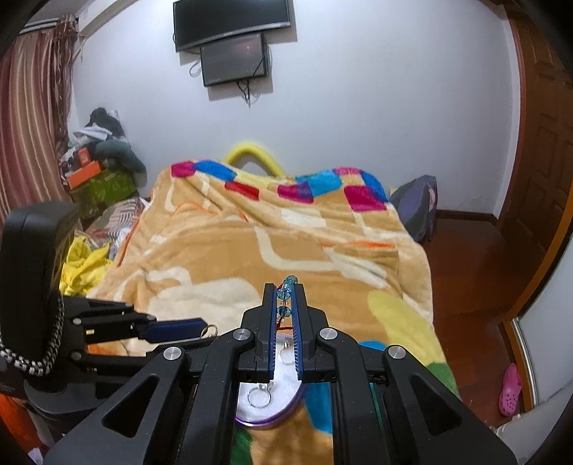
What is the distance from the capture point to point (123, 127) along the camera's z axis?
1.294 m

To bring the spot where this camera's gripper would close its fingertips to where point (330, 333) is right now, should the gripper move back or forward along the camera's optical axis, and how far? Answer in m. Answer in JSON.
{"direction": "back", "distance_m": 0.050}

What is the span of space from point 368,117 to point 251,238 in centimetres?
118.5

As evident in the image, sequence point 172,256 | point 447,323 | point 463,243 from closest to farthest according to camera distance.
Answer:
1. point 172,256
2. point 447,323
3. point 463,243

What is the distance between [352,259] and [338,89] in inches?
44.60

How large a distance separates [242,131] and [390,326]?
4.446ft

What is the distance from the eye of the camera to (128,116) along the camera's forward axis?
1237mm

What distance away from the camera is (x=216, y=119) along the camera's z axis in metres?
1.244

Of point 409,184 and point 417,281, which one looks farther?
point 409,184

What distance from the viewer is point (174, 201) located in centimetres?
59.1

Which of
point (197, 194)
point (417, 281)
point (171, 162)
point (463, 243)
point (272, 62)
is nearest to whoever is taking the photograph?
point (417, 281)

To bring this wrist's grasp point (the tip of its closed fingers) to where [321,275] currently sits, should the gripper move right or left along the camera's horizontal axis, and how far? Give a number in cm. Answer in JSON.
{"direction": "right", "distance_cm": 5.9}

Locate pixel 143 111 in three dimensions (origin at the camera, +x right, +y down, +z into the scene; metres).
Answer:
(-1.013, -0.934, 1.220)

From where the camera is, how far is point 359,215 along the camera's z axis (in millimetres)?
564

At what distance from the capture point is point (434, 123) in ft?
3.342

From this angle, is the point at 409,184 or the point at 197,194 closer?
the point at 197,194

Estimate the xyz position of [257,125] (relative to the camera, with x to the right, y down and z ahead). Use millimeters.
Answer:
(-132, -691, 1243)

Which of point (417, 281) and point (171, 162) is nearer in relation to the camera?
point (417, 281)

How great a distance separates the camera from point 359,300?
0.865 ft

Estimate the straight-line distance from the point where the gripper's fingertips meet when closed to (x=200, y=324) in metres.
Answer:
0.083

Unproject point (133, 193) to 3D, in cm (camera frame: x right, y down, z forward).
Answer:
(-124.3, -36.6, 156.6)

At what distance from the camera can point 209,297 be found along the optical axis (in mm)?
288

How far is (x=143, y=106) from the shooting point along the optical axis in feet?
3.922

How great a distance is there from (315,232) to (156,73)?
5.131 ft

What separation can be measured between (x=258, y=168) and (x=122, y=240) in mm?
991

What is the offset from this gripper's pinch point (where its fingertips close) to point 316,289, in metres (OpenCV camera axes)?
(0.049, 0.035, 0.158)

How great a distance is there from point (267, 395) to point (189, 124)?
1.555 metres
